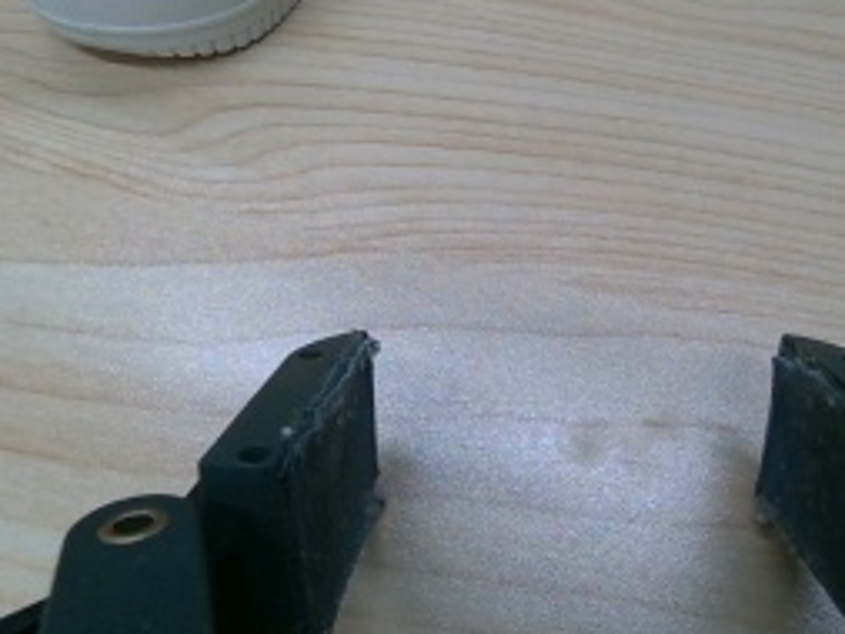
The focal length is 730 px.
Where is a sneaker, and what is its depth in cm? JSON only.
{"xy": [138, 8], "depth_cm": 13.7}
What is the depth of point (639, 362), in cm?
11.7
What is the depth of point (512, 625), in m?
0.097
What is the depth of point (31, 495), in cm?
10.5
